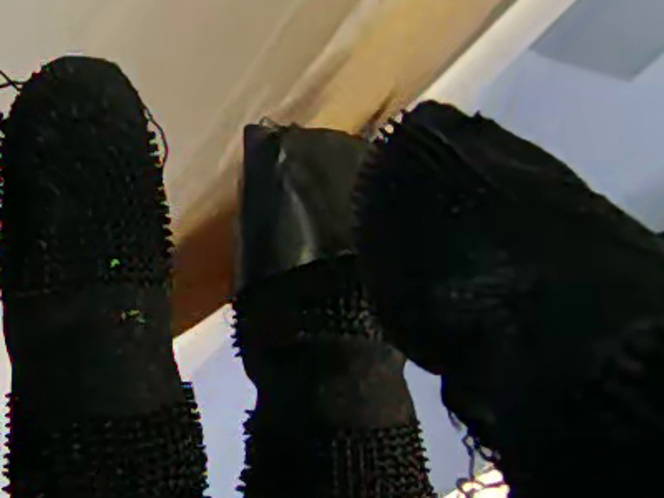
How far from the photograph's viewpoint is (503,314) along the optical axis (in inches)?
3.08

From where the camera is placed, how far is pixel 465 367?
8.1cm

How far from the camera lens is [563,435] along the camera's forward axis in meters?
0.07

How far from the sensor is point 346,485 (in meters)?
0.11
